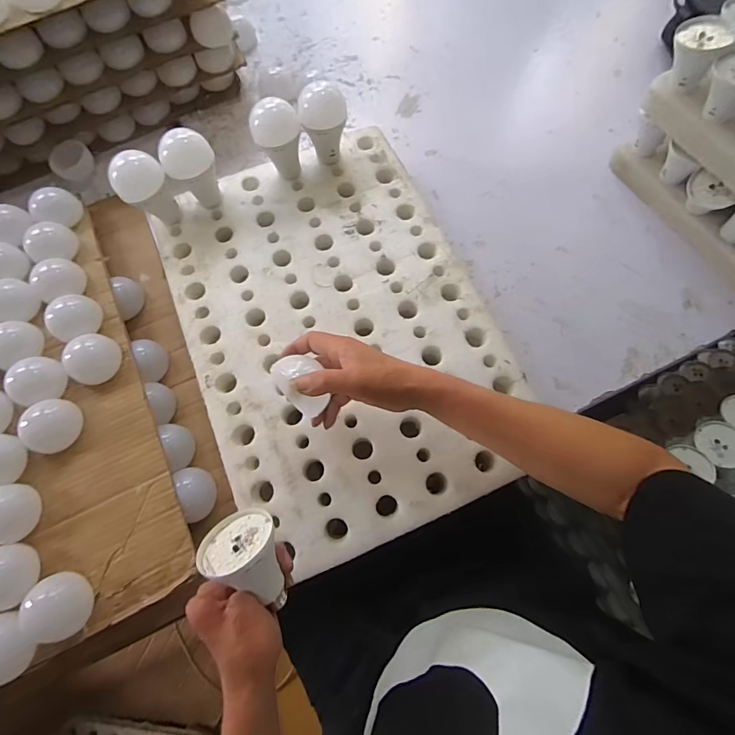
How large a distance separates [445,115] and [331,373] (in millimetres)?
616

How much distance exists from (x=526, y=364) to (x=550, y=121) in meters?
0.470

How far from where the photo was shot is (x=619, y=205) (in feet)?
2.147

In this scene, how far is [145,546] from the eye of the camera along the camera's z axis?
1.547ft

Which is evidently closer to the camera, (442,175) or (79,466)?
(79,466)

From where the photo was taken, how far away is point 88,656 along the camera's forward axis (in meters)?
1.134

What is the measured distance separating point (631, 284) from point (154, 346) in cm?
70.8

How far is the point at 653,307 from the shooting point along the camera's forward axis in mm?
600

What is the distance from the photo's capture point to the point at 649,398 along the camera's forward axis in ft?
3.365

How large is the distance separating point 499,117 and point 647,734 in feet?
2.730

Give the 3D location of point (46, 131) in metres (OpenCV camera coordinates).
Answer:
(-0.546, -0.401, 0.693)

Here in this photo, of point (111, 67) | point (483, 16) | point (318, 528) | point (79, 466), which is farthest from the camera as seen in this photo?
point (483, 16)

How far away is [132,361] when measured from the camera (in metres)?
0.552

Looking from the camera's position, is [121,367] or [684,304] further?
[684,304]

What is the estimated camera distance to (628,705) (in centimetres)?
24.7

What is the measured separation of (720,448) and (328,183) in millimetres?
689

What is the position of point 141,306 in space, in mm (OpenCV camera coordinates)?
(-340, -92, 613)

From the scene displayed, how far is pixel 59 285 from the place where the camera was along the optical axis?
57.5 centimetres

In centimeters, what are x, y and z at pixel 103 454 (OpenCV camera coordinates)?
(-33.2, 10.9, 51.3)

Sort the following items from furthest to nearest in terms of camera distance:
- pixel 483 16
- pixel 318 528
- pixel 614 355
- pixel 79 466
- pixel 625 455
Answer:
1. pixel 483 16
2. pixel 614 355
3. pixel 79 466
4. pixel 318 528
5. pixel 625 455

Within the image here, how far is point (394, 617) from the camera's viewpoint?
506 millimetres

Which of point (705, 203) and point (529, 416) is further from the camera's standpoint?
point (705, 203)

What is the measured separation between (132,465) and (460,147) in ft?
2.317
